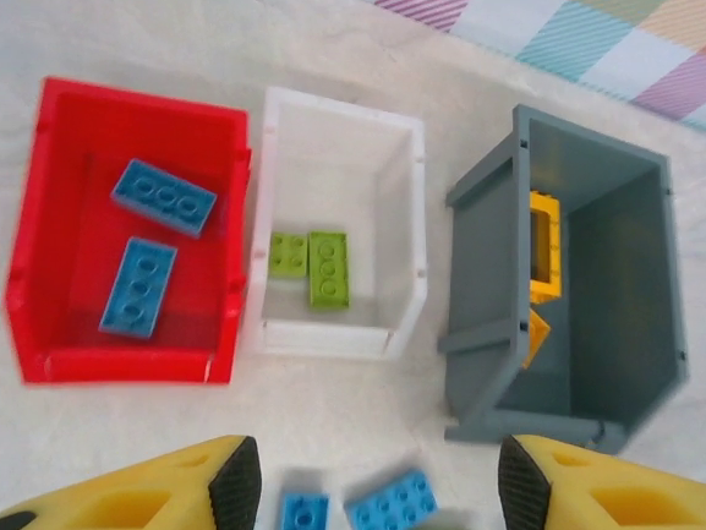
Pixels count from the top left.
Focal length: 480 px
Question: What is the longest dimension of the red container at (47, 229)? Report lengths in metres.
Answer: 0.182

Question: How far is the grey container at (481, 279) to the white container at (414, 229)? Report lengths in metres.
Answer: 0.072

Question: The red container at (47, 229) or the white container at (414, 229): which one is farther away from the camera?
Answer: white container

